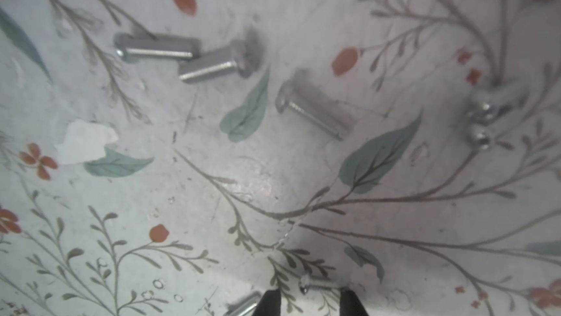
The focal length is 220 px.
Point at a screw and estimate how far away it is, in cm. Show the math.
Pixel: (133, 47)
Edges: (115, 46), (198, 53)
Apparent size = √((198 - 115)² + (53 - 46)²) = 83 px
Real size ≈ 2.7 cm
Depth = focal length × real size / apparent size = 220 × 2.7 / 83 = 7.2 cm
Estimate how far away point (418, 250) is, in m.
0.088
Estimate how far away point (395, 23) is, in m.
0.062
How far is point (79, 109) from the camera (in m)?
0.082
